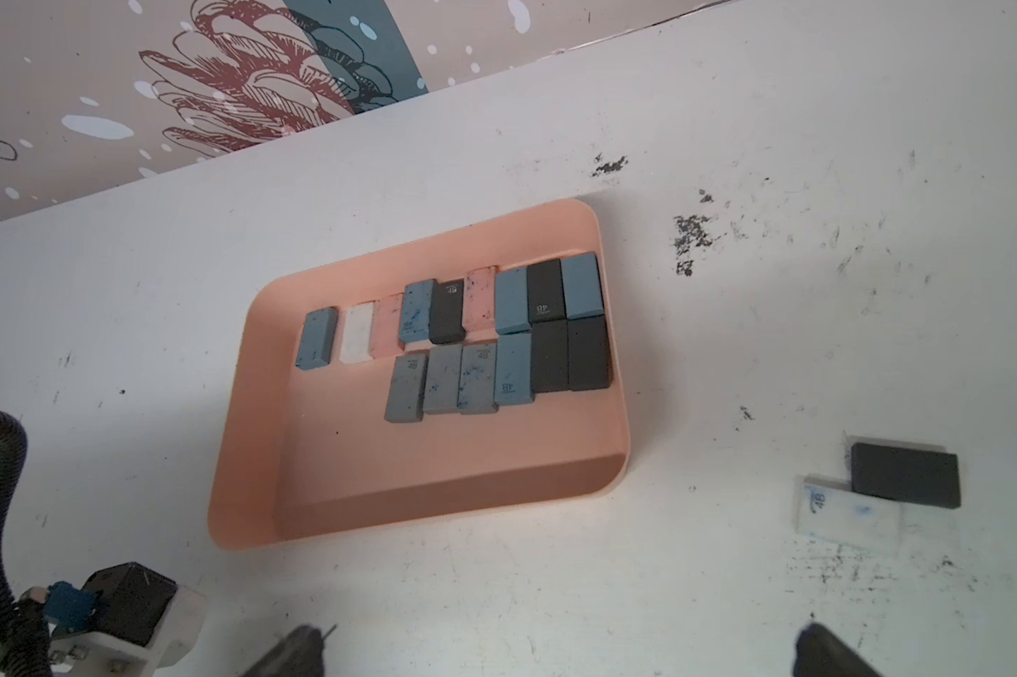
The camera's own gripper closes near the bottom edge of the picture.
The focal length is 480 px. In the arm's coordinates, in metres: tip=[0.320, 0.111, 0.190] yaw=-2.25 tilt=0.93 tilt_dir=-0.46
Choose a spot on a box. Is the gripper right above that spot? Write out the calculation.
Box: at (443, 460)
Where the gripper would land: (655, 633)
Error right in the picture ≈ -0.131 m
Error up in the picture ≈ 0.095 m
Picture right, in the arm's axes = (cos(yaw), sin(yaw)) = (cos(-2.25), sin(-2.25)) = (-0.628, -0.778)
Picture up, in the arm's axes = (-sin(yaw), cos(yaw)) = (0.778, -0.628)
Move = error right × picture right + error up × picture up = -0.131 × (-0.628, -0.778) + 0.095 × (0.778, -0.628) = (0.156, 0.042) m
Goal = tip + move = (0.320, 0.111) + (0.156, 0.042) = (0.476, 0.153) m
Length of the move = √(0.156² + 0.042²) = 0.162 m
Lined up (within 0.02 m)? 0.162 ≥ 0.02, so no
